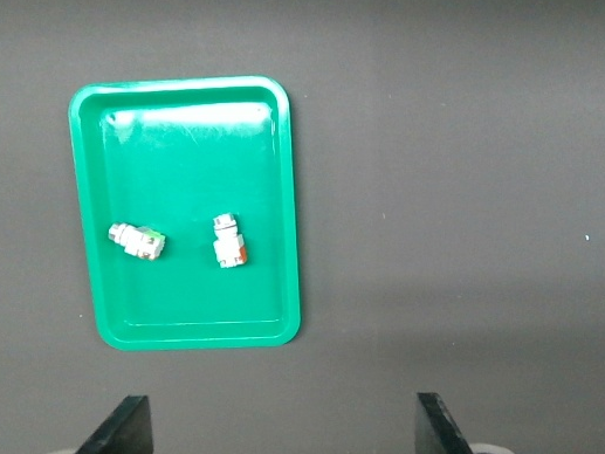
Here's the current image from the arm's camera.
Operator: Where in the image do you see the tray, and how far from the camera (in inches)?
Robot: (193, 300), 23.8 in
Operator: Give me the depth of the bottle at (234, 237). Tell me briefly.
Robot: I can't find the bottle in this picture.
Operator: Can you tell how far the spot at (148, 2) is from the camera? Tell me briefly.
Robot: In camera coordinates, the spot at (148, 2) has a depth of 22.1 in.
